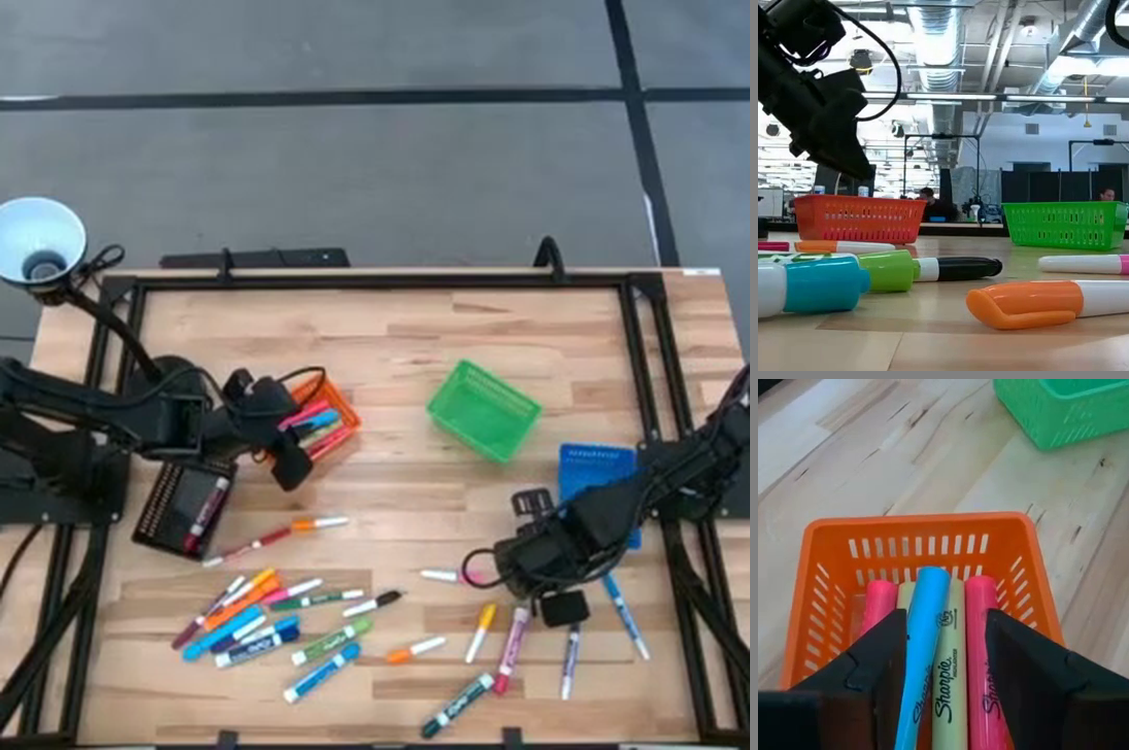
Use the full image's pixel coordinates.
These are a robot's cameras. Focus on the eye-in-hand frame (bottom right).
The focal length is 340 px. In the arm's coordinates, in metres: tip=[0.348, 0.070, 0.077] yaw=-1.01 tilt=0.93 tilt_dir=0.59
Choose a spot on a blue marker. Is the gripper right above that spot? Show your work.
Blue marker: pixel (921, 648)
Where the gripper would land: (945, 679)
Gap right in the picture: about -0.011 m
Gap up in the picture: about 0.011 m
Picture right, in the arm's axes = (cos(yaw), sin(yaw)) = (cos(-1.01), sin(-1.01)) = (0.532, -0.847)
Picture up, in the arm's axes = (-sin(yaw), cos(yaw)) = (0.847, 0.532)
Move = gap right * picture right + gap up * picture up = -0.011 * (0.532, -0.847) + 0.011 * (0.847, 0.532) = (0.003, 0.015) m
Target = tip + move = (0.348, 0.070) + (0.003, 0.015) = (0.351, 0.085) m
Length of the move = sqrt(0.003^2 + 0.015^2) = 0.015 m
Lined up (within 0.02 m)? 0.015 < 0.02, so yes
